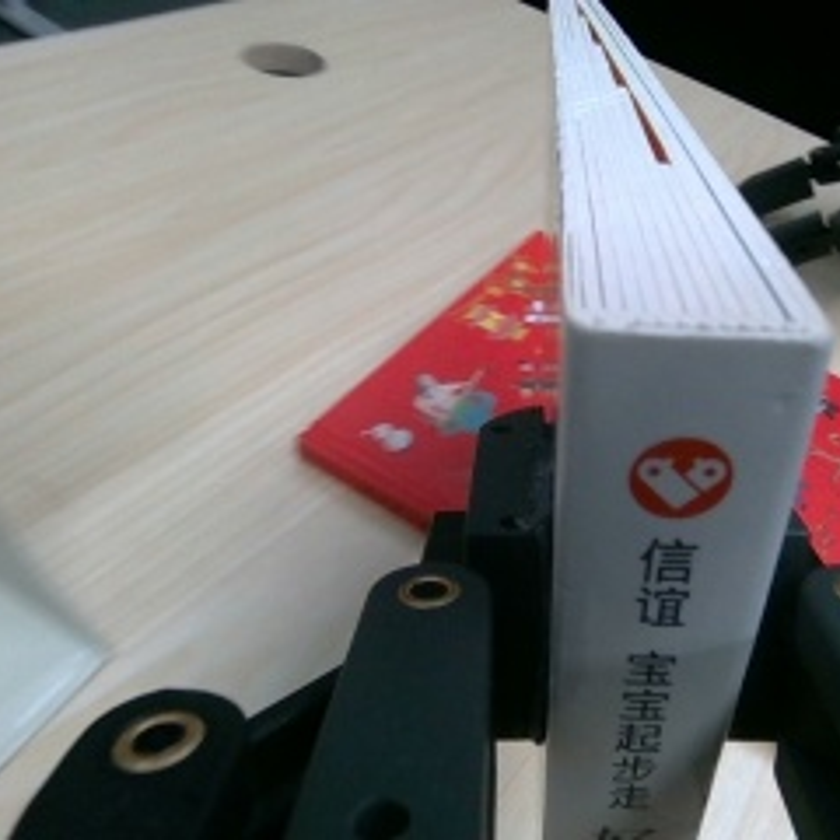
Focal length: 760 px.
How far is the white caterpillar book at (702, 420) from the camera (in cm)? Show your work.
Real size ≈ 1.8 cm
Opposite edges: (558, 419), (810, 422)
Size in the image = sqrt((810 - 558)^2 + (422 - 419)^2) = 252 px
Distance = focal length * real size / size in the image = 760 * 1.8 / 252 = 5.4 cm
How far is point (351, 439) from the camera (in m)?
0.259
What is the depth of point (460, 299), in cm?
32.2
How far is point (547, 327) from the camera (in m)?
0.322
